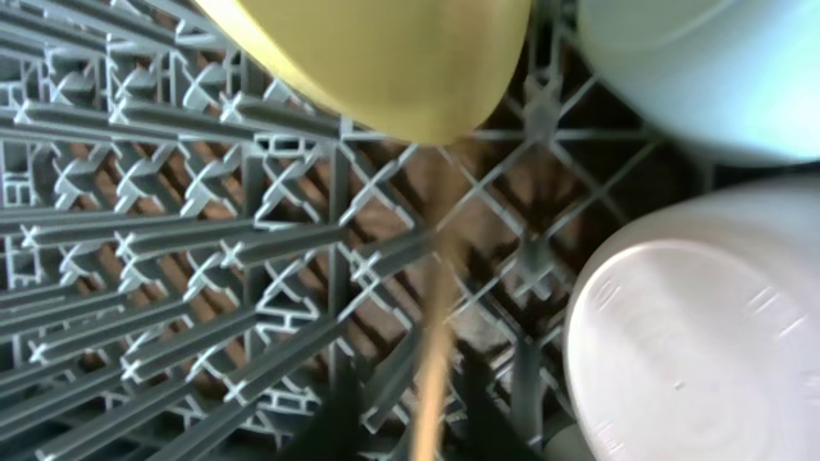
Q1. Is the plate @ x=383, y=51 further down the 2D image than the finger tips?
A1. No.

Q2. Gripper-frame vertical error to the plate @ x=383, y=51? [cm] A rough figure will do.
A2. For the arm to point straight at the plate @ x=383, y=51, its up/down shift in the gripper's frame is 7 centimetres up.

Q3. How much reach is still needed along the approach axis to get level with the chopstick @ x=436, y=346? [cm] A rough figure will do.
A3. Close to 9 centimetres.

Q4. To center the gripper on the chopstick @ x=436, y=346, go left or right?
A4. It's right for the chopstick @ x=436, y=346.

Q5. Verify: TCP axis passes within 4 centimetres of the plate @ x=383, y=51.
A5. No

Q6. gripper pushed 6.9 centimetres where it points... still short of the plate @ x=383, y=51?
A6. No

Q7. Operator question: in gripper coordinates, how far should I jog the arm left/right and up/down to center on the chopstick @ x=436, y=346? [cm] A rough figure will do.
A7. Shift 1 centimetre to the right and 7 centimetres down.

